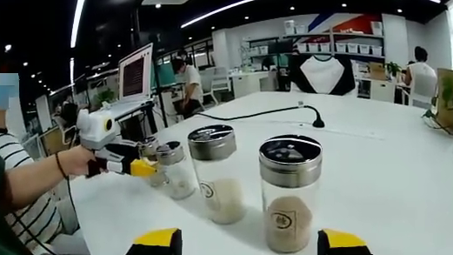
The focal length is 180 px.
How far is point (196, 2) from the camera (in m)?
3.160
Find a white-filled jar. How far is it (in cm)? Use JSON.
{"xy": [211, 143], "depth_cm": 18.3}
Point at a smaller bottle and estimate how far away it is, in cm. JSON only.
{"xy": [176, 169], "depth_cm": 26.1}
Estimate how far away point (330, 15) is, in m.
3.707
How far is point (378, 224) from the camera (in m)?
0.183
